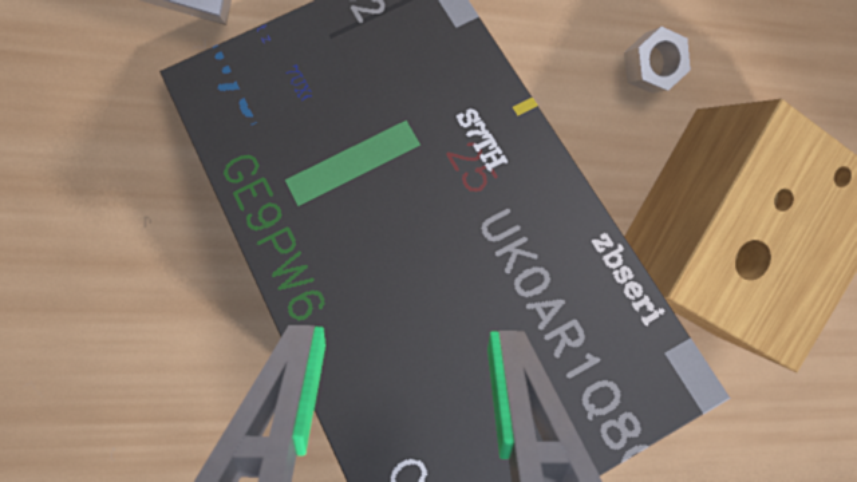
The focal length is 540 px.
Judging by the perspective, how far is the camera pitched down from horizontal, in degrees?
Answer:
about 76 deg
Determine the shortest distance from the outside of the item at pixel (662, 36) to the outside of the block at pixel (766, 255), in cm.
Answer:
about 1.7 centimeters
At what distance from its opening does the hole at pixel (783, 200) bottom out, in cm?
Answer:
about 0.6 centimeters
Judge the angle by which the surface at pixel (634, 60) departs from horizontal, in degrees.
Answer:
about 89 deg
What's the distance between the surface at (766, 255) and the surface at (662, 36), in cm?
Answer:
about 8.4 centimeters
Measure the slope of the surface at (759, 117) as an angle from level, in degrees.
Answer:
about 90 deg
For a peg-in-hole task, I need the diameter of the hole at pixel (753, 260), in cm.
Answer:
about 1.4 centimeters
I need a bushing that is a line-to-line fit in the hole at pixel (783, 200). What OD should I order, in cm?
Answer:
about 0.8 centimeters
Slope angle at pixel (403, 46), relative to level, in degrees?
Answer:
about 27 deg
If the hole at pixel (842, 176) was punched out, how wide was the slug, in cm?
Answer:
about 0.7 centimeters
